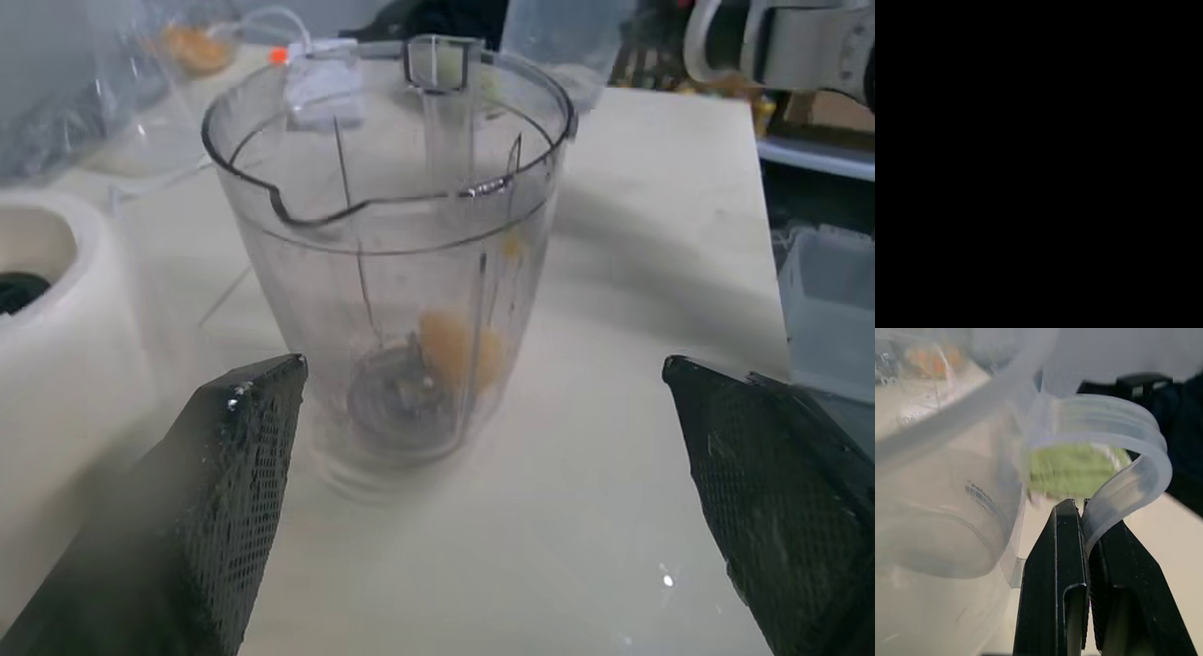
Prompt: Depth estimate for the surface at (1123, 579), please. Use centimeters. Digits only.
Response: 6.1

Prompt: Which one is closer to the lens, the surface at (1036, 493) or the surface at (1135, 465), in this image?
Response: surface at (1135, 465)

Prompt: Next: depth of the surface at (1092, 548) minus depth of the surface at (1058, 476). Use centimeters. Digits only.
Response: -21.9

